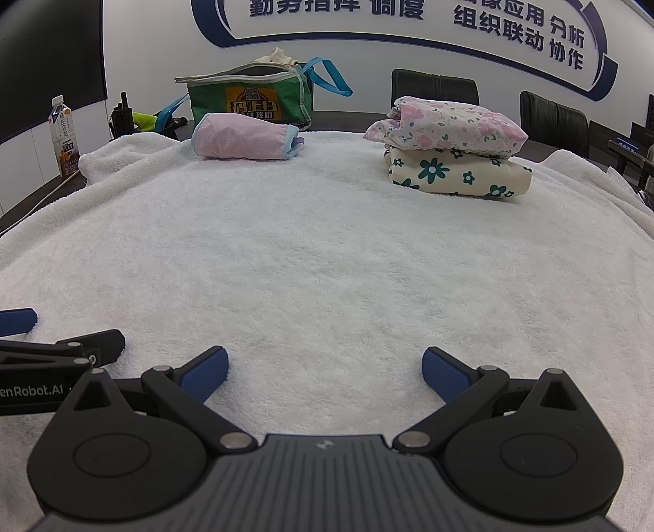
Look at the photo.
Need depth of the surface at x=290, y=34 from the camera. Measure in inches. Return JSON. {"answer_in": 73.7}
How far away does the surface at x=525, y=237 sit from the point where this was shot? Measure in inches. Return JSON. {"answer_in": 10.2}
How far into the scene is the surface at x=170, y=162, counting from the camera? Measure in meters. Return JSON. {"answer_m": 0.415}
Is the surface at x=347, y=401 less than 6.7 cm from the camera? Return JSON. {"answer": false}
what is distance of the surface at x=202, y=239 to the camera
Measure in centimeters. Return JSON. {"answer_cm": 24.9}
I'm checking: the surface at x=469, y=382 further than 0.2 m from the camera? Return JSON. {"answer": false}
